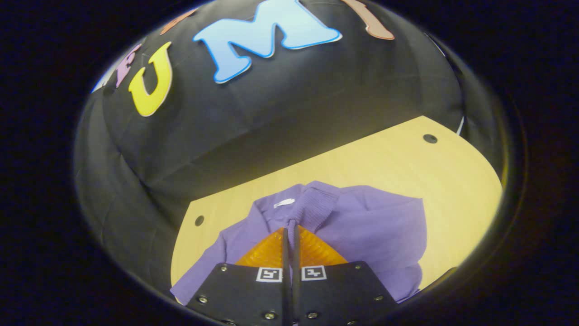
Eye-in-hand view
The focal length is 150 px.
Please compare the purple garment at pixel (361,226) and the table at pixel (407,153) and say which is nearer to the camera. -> That's the purple garment.
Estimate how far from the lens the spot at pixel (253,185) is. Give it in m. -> It's about 0.488 m away.
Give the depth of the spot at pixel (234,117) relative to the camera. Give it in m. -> That's 0.370 m.
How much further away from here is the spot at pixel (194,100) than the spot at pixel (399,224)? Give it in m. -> About 0.162 m.
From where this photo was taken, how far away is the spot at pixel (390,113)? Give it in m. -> Looks like 0.400 m.
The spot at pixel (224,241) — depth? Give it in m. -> Approximately 0.317 m.
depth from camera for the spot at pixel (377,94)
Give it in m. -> Its depth is about 0.351 m.
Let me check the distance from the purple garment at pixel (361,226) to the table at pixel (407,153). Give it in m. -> About 0.299 m.
